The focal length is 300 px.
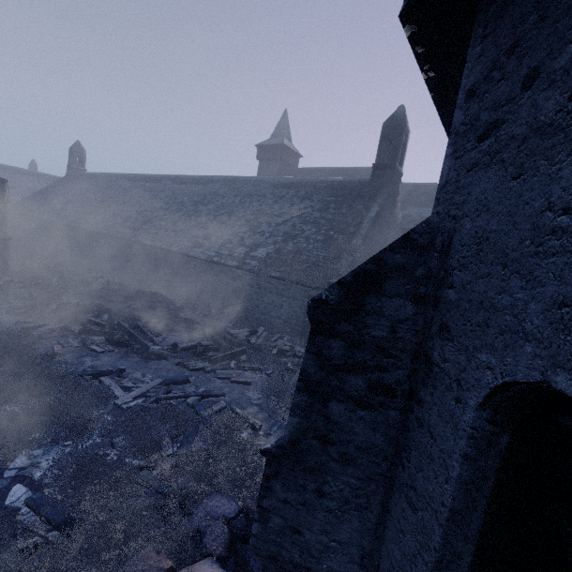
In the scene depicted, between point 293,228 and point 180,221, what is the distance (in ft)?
30.2

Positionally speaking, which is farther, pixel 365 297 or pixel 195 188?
pixel 195 188

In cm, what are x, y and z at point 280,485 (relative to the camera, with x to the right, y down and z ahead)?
(-7, 235, 358)

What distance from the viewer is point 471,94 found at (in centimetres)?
288

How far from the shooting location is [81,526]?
4.10m

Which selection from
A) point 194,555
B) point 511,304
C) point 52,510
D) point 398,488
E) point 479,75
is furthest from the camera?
point 52,510

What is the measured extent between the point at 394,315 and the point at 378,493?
195 centimetres

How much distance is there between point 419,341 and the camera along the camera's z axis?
3153 millimetres

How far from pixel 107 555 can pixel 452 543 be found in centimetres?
407

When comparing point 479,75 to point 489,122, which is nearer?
point 489,122

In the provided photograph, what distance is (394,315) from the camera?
303cm

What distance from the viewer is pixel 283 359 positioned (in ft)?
35.7

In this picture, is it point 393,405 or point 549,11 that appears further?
point 393,405

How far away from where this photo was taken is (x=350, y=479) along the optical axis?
334 cm

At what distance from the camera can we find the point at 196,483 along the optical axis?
5.11 metres

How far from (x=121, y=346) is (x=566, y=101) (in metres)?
11.8

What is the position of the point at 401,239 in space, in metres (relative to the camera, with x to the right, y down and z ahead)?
(1.13, -0.46, 2.94)

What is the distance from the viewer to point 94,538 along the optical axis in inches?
162

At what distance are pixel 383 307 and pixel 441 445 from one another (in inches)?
50.8

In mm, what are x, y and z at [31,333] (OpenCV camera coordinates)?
(-8182, 1512, 9519)

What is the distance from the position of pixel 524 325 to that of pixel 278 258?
13.0 m

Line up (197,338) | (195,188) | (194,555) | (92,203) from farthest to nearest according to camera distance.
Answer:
(92,203) → (195,188) → (197,338) → (194,555)

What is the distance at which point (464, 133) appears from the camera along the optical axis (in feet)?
9.51
